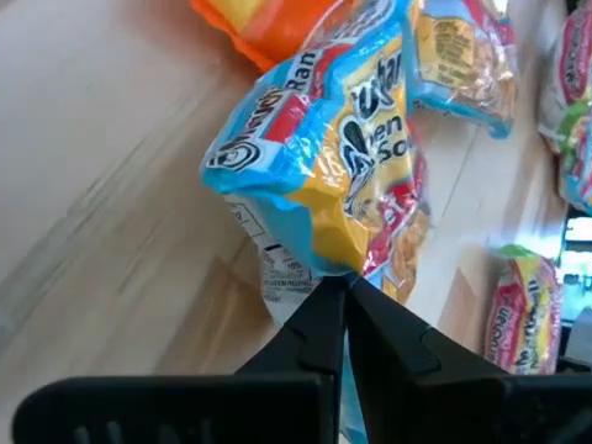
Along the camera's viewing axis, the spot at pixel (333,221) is 9.2cm out.
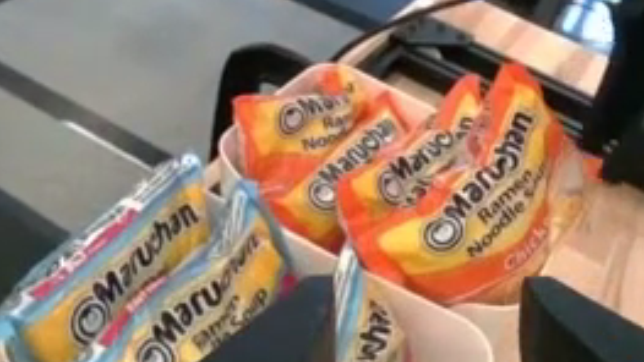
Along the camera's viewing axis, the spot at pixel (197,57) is 217.5cm out.
